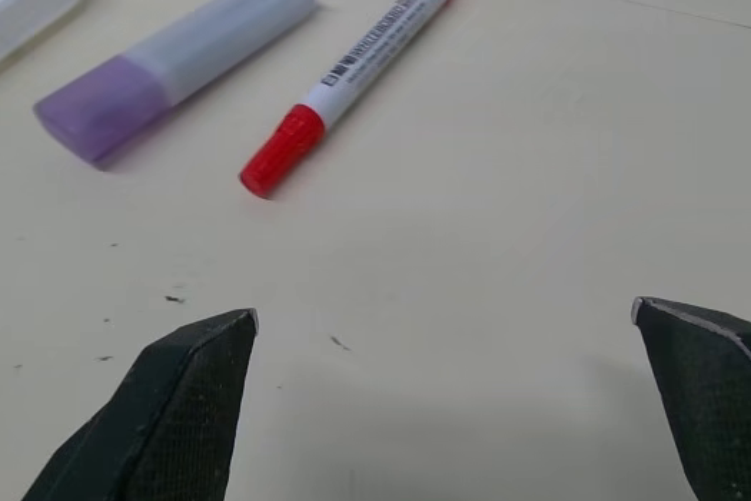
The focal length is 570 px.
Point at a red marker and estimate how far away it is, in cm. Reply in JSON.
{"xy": [303, 128], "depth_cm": 18.6}
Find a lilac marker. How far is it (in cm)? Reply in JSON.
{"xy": [106, 106], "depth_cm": 18.5}
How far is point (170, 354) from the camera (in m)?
0.07
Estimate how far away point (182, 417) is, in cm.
7.0
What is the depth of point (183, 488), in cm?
7.0
